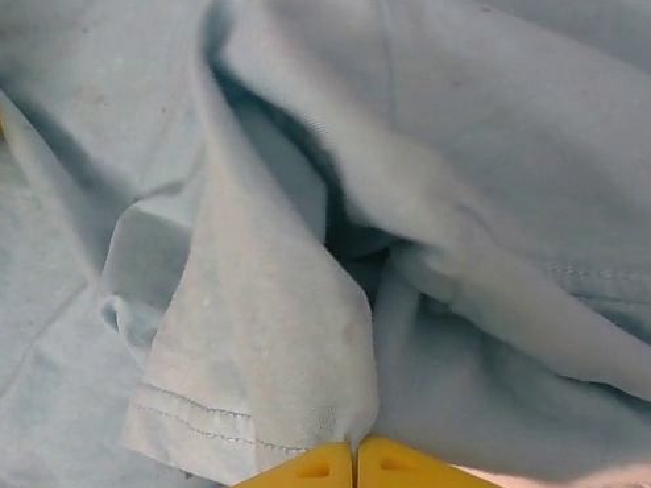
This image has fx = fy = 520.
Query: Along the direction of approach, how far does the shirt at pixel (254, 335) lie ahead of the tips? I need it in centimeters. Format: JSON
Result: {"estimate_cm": 2.8}
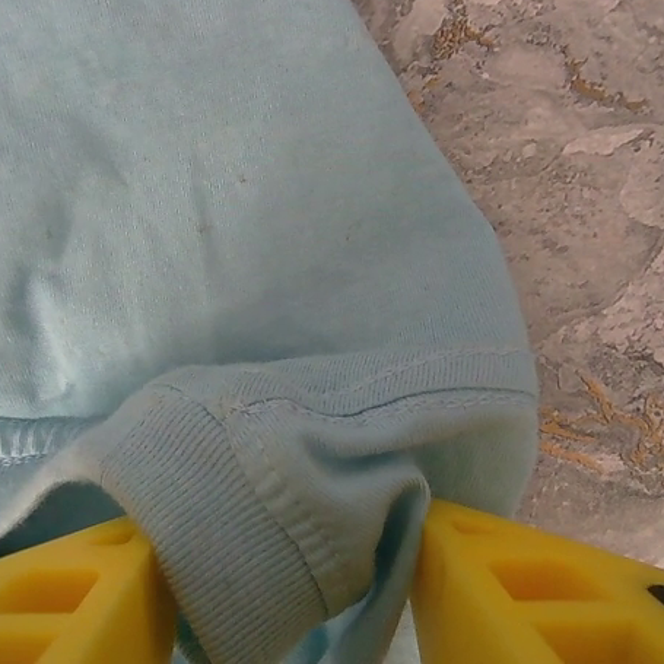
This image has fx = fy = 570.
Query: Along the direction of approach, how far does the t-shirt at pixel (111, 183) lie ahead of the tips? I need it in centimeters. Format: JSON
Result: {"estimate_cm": 6.1}
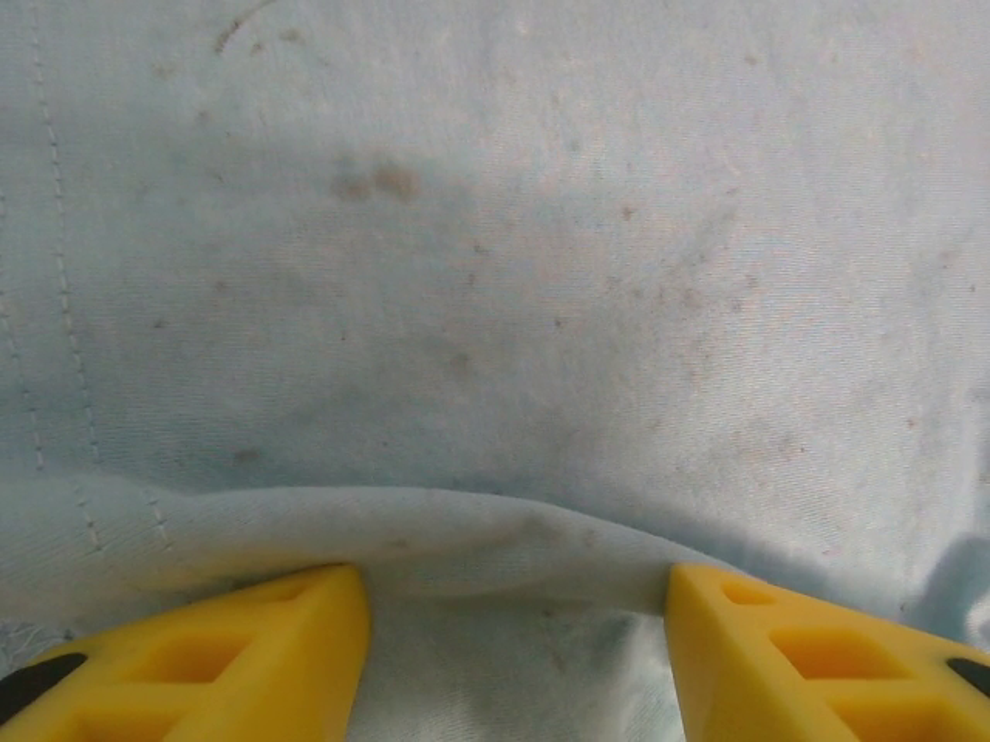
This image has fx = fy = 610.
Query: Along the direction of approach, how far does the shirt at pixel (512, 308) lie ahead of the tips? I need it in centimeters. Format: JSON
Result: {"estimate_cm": 2.8}
